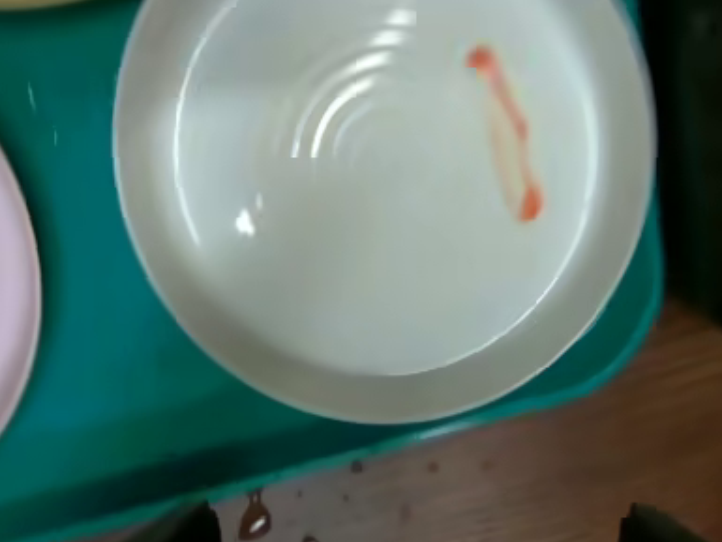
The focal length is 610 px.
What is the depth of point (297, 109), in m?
0.214
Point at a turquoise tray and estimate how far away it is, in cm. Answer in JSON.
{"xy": [79, 428], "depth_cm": 22.3}
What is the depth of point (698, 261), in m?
0.225
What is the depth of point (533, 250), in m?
0.243
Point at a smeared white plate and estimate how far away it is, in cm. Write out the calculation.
Position in the image: (377, 184)
Opposite edges: (120, 200), (649, 200)
Size in pixels = 649 - 120 = 529 px
Actual size ≈ 18.7 cm
Depth = focal length × actual size / size in pixels = 610 × 18.7 / 529 = 21.6 cm
